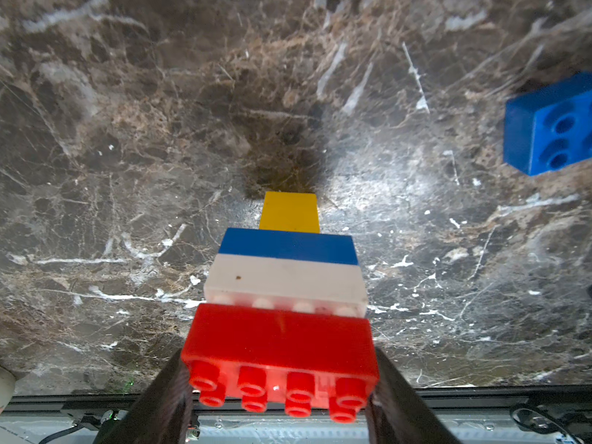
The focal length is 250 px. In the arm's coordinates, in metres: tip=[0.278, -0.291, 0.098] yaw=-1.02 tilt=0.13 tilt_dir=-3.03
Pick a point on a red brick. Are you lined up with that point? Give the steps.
Red brick: pixel (279, 343)
Where the gripper would land: (277, 364)
Offset right in the image ≈ 0.002 m
Offset up in the image ≈ 0.018 m
Image right, in the arm's axes = (cos(yaw), sin(yaw)) = (cos(-1.02), sin(-1.02)) = (0.523, -0.852)
Image up, in the arm's axes = (-sin(yaw), cos(yaw)) = (0.852, 0.523)
Move = offset right × image right + offset up × image up = 0.002 × (0.523, -0.852) + 0.018 × (0.852, 0.523) = (0.016, 0.008) m
New position = tip + move = (0.278, -0.291) + (0.016, 0.008) = (0.294, -0.283) m
Length of the move = √(0.016² + 0.008²) = 0.018 m
Lined up (within 0.02 m)? 0.018 < 0.02, so yes
